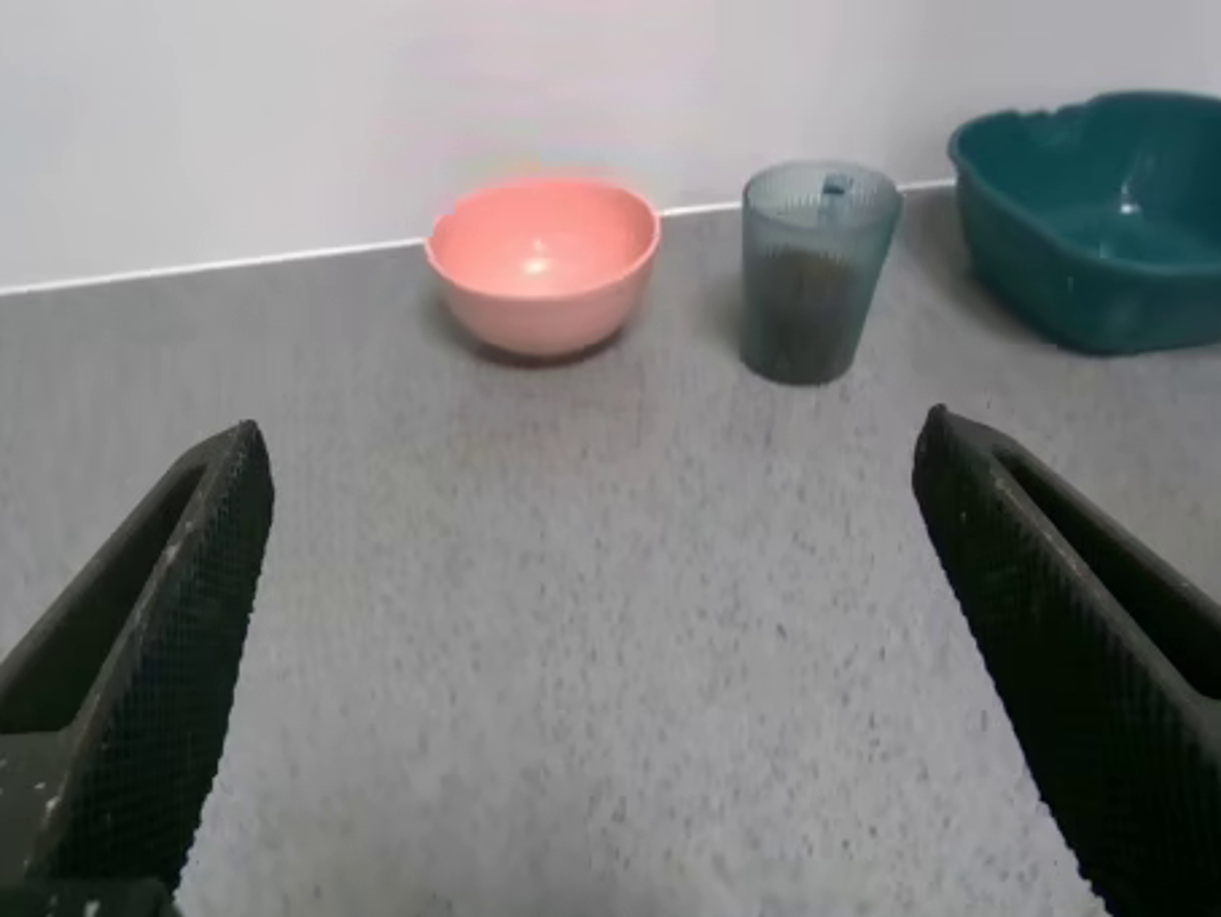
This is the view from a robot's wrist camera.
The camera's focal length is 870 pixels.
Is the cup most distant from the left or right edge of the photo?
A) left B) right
A

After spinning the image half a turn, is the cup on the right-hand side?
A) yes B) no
B

